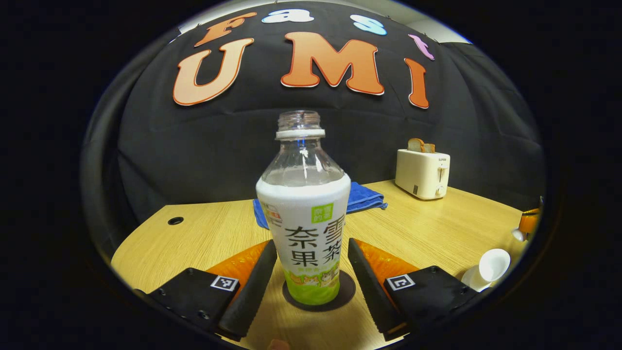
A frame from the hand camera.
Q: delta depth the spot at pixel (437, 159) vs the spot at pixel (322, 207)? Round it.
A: 27 centimetres
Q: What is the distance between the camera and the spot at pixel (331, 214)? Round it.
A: 9 centimetres
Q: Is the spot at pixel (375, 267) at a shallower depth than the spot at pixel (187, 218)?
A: yes
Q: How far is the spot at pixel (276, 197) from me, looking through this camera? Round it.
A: 8 centimetres
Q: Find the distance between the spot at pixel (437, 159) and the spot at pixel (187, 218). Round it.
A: 76 centimetres
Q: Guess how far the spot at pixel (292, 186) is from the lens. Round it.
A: 8 centimetres
